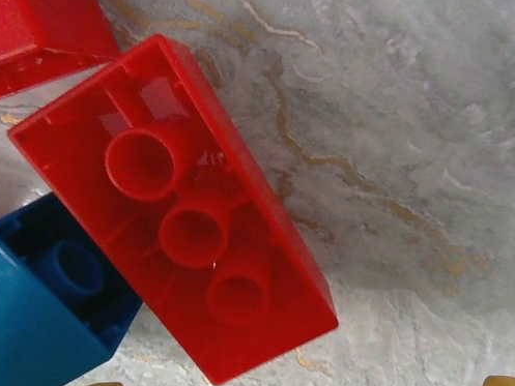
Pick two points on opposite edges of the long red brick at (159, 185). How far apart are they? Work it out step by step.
Real size ≈ 6.3 cm
Endpoints: (89, 79), (273, 357)
Apparent size = √((273 - 89)² + (357 - 79)²) = 333 px
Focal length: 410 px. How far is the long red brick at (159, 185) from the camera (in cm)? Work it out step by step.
Depth = focal length · real size / apparent size = 410 · 6.3 / 333 = 7.8 cm
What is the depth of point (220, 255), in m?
0.08
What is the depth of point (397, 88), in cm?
9.1
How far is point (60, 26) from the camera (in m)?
0.06
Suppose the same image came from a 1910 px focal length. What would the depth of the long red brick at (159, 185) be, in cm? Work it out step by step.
Depth = focal length · real size / apparent size = 1910 · 6.3 / 333 = 36.1 cm
